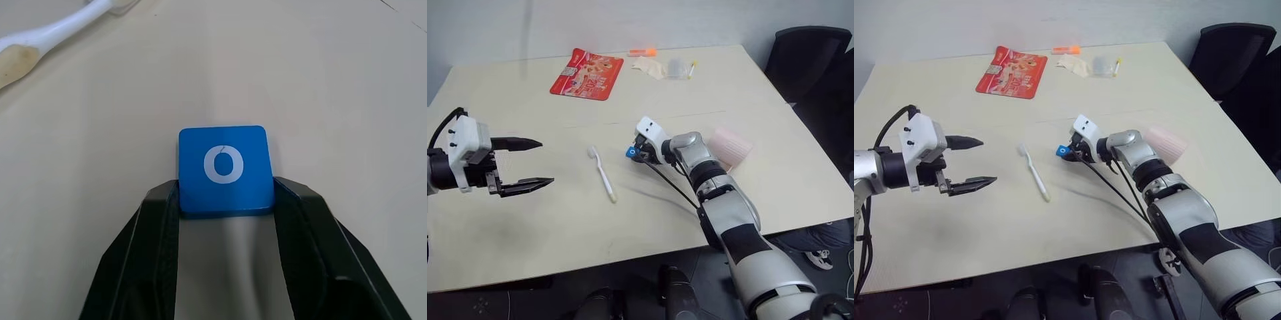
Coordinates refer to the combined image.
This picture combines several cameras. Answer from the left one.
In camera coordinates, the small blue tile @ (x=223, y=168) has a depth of 9.7 centimetres.
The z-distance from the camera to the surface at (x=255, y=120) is 12.1 centimetres.
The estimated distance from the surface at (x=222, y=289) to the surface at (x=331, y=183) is 5.6 centimetres.
